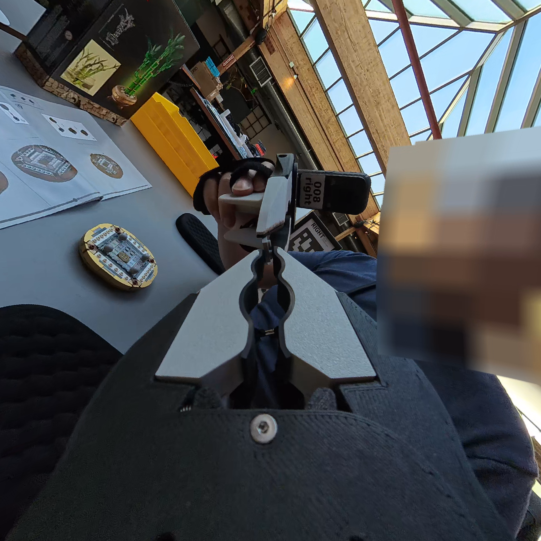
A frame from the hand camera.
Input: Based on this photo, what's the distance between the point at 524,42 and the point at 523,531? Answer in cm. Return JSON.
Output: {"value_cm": 703.7}
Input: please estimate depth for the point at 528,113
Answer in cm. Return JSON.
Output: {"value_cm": 423.5}
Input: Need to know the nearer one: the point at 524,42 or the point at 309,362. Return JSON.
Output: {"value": "point at 309,362"}
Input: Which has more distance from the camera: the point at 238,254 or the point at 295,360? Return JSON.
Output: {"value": "point at 238,254"}
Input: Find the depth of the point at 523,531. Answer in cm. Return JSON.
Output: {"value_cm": 33.4}
